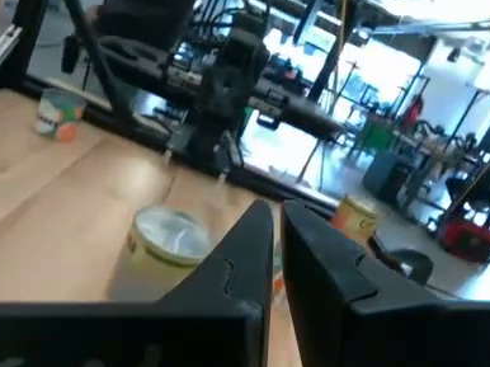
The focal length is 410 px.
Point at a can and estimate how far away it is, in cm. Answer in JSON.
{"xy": [358, 213], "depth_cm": 62.5}
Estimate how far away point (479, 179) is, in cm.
453.7
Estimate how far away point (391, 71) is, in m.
5.04
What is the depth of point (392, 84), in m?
5.05
